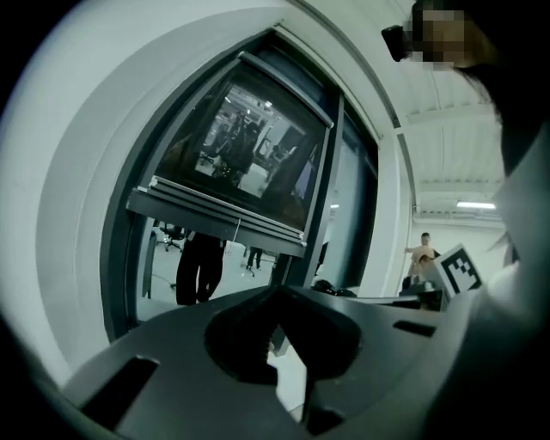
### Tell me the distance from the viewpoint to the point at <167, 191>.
about 32.7 cm

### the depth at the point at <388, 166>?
about 105.9 cm

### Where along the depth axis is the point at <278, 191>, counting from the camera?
about 55.7 cm

